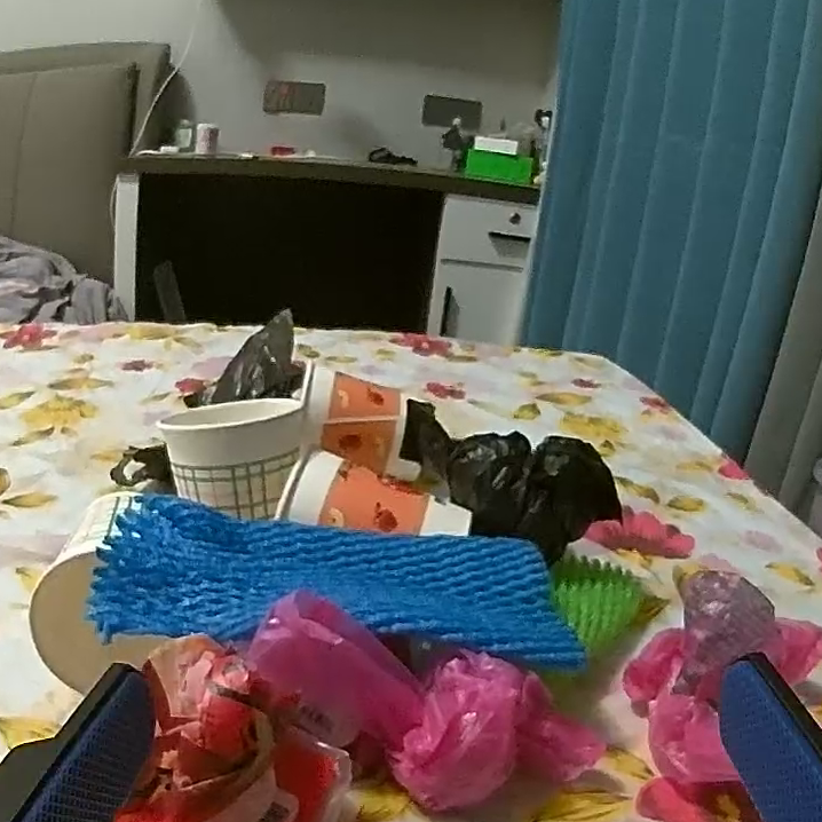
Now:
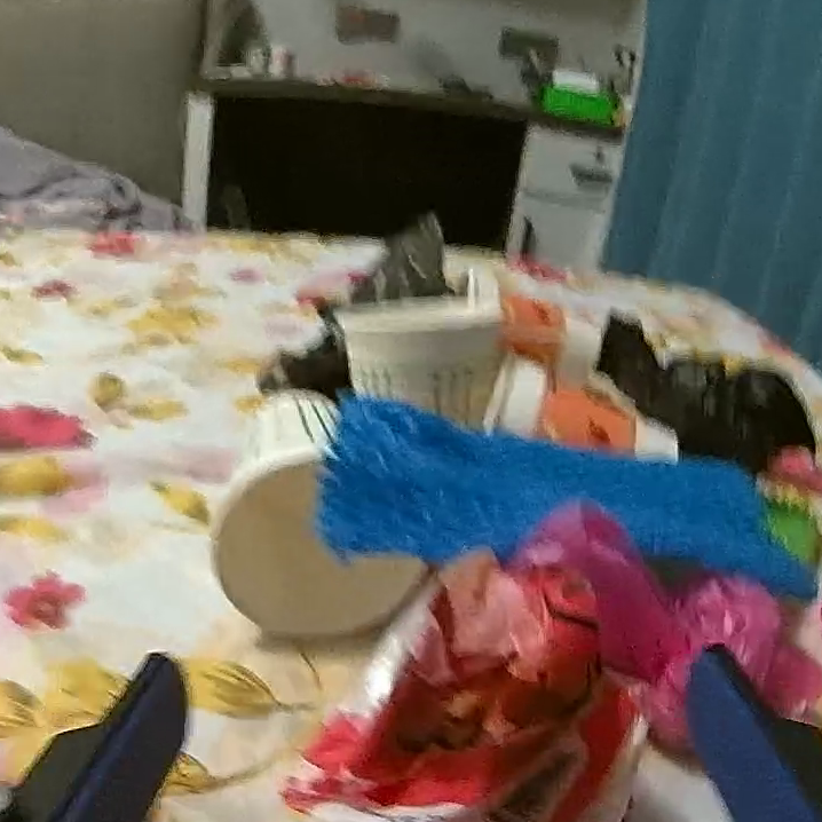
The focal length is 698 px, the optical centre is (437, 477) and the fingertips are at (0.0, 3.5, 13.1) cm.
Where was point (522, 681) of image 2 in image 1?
[190, 743]
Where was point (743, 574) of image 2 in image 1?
[489, 647]
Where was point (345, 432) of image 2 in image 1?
[123, 528]
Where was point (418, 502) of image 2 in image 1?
[180, 588]
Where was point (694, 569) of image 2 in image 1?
[440, 644]
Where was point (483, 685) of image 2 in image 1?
[176, 744]
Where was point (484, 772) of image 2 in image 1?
[174, 815]
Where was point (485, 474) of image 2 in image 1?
[249, 562]
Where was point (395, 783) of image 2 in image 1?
[131, 821]
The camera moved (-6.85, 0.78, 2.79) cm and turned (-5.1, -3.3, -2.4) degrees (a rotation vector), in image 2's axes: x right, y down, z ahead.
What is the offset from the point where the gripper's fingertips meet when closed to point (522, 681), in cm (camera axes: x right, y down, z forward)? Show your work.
Same point in image 1: (190, 743)
Lens distortion: too large to triangulate
Depth ≈ 13.0 cm
Right of the camera = (x - centre x) * depth / focal length = (522 - 437) * 13.0 / 698 = 1.6 cm
Down from the camera = (y - centre y) * depth / focal length = (681 - 477) * 13.0 / 698 = 3.8 cm
Offset = (right, down, depth) - fingertips = (1.6, 3.8, 13.0) - (0.0, 3.5, 13.1) = (1.6, 0.3, -0.1) cm
Is that point where the fingertips would close? yes
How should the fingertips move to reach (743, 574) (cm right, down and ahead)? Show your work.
Same point in image 1: (489, 647)
Lens distortion: too large to triangulate
Depth ≈ 20.6 cm
Right of the camera ≈ 9.8 cm
Down from the camera ≈ 3.1 cm
Offset = (right, down, depth) - fingertips = (9.8, 3.1, 20.6) - (0.0, 3.5, 13.1) = (9.8, -0.4, 7.5) cm
Is that point where the fingertips would close? no
